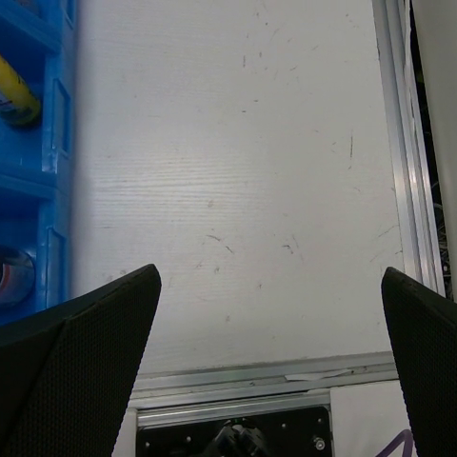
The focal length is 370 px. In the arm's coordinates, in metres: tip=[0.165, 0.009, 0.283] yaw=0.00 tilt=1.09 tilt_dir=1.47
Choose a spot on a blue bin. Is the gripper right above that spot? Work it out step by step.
Blue bin: at (38, 194)
Spot straight below the gripper: (232, 296)
Gap right in the image ≈ -0.178 m
Gap up in the image ≈ 0.084 m
Image right, in the arm's axes = (cos(yaw), sin(yaw)) = (cos(0.00), sin(0.00)) = (1.000, 0.000)
Image up, in the arm's axes = (-sin(yaw), cos(yaw)) = (0.000, 1.000)
Move = gap right * image right + gap up * image up = -0.178 * (1.000, 0.000) + 0.084 * (0.000, 1.000) = (-0.178, 0.084) m
Goal = tip + move = (0.165, 0.009) + (-0.178, 0.084) = (-0.013, 0.093) m
Length of the move = sqrt((-0.178)^2 + 0.084^2) = 0.197 m
Lined up (within 0.02 m)? 0.197 >= 0.02, so no
